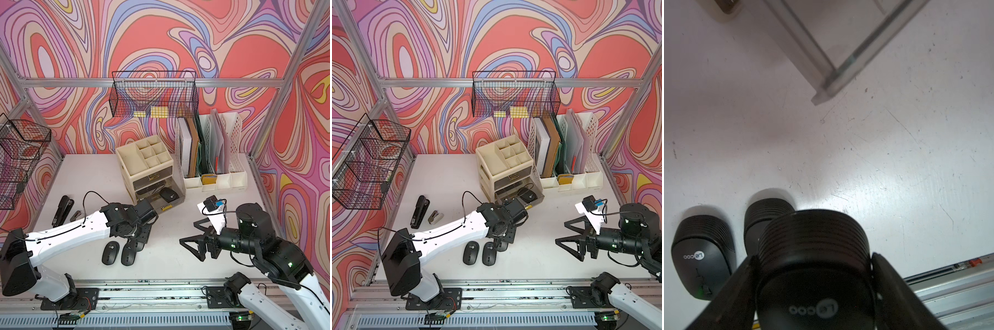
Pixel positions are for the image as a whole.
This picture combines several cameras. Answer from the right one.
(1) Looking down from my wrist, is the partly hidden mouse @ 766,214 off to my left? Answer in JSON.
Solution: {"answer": true}
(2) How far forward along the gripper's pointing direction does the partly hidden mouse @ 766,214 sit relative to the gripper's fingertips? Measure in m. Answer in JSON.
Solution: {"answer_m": 0.08}
